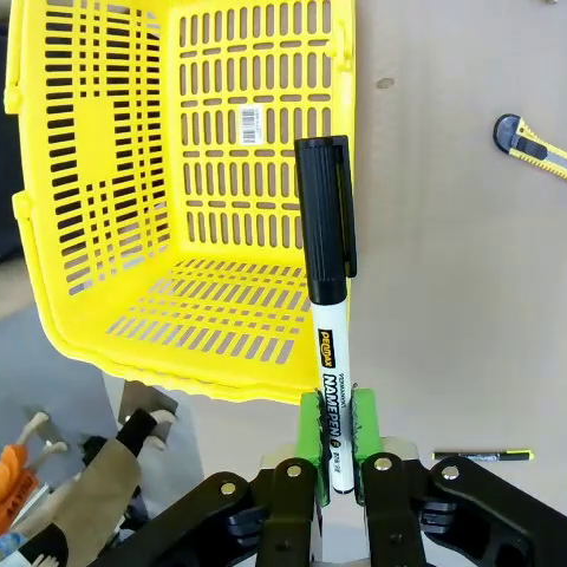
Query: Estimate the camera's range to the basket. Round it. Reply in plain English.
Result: The estimated depth of the basket from the camera is 40 centimetres.
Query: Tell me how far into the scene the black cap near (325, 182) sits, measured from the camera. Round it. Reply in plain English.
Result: Along the camera's viewing axis, the black cap near (325, 182) is 11 centimetres out.
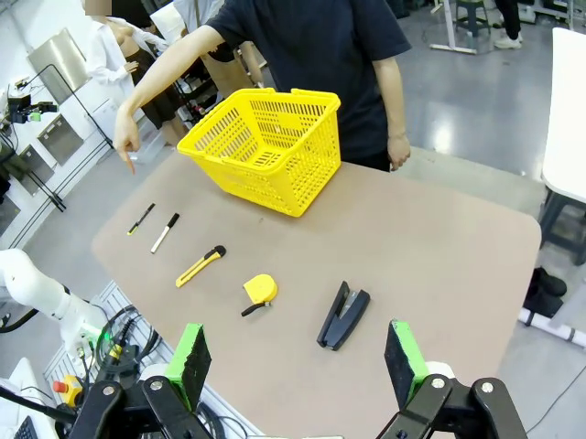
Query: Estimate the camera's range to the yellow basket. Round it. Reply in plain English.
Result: The estimated depth of the yellow basket from the camera is 95 centimetres.
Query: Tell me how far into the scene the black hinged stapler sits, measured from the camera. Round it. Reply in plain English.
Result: Along the camera's viewing axis, the black hinged stapler is 56 centimetres out.
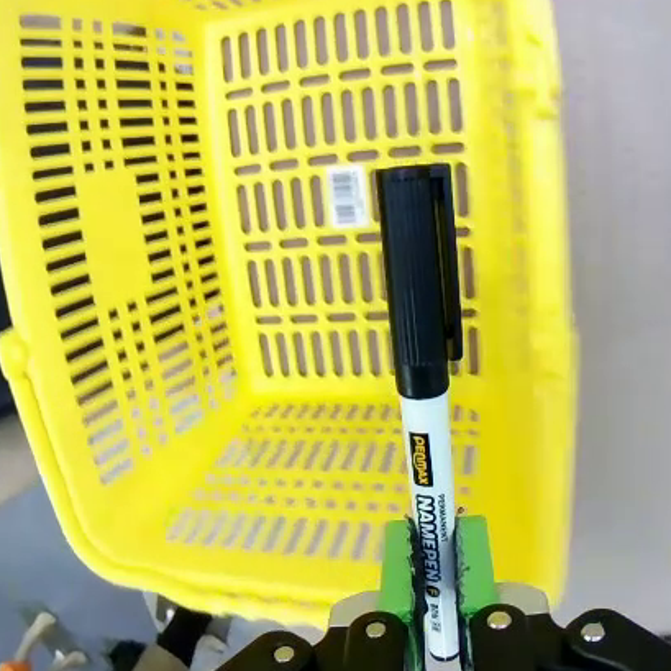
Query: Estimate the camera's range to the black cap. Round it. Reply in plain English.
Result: The estimated depth of the black cap from the camera is 11 centimetres.
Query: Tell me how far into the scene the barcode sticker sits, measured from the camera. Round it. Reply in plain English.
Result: Along the camera's viewing axis, the barcode sticker is 37 centimetres out.
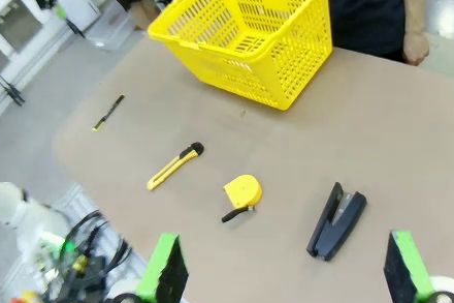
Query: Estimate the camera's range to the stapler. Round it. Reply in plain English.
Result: The estimated depth of the stapler from the camera is 57 centimetres.
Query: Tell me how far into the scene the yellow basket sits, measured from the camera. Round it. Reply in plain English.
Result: Along the camera's viewing axis, the yellow basket is 94 centimetres out.
